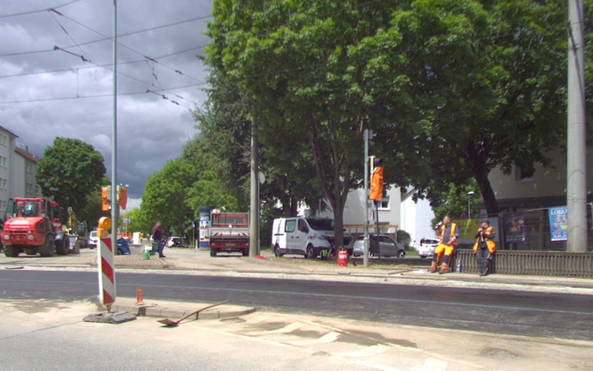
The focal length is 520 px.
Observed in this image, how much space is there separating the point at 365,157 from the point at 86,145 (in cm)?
6736

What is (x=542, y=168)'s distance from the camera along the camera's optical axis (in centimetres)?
3047

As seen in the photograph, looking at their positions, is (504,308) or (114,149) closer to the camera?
(504,308)

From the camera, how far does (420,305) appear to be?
869 centimetres

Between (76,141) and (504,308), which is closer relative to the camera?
(504,308)

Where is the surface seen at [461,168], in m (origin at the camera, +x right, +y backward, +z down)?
(10.03, -31.75, -0.99)

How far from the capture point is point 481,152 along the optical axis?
30430mm

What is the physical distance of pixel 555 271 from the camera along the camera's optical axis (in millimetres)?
12882

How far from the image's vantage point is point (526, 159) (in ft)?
84.6

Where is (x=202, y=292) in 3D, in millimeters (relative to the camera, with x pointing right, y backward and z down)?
(-1975, -10841, 2195)

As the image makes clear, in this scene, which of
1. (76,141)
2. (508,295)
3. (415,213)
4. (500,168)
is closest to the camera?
(508,295)

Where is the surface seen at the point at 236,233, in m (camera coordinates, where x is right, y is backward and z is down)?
(-2.94, -25.47, 2.31)

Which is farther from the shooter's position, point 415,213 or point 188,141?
point 188,141

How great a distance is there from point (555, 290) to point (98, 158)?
239ft

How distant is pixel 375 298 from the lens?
380 inches

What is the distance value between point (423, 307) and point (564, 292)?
3502mm

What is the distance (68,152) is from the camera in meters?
71.8

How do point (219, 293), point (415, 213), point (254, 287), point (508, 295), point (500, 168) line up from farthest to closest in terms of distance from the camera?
point (415, 213) → point (500, 168) → point (254, 287) → point (219, 293) → point (508, 295)

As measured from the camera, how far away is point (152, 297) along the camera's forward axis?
32.7 ft

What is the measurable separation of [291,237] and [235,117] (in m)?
20.4

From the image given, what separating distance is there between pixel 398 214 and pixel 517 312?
46724mm

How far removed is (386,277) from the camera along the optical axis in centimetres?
1365

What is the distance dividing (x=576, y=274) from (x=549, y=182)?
19167mm
